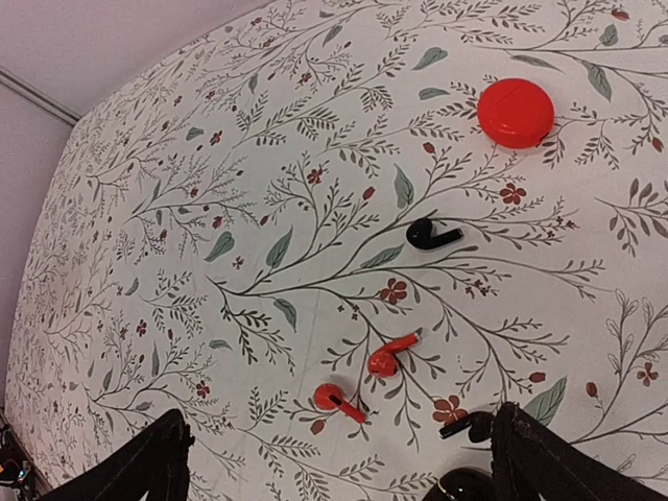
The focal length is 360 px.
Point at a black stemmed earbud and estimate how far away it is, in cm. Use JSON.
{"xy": [419, 234], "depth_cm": 19.4}
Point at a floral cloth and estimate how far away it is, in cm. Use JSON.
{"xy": [223, 266], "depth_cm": 27.0}
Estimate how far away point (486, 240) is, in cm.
18.7
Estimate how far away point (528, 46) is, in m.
0.209
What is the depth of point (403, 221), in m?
0.213
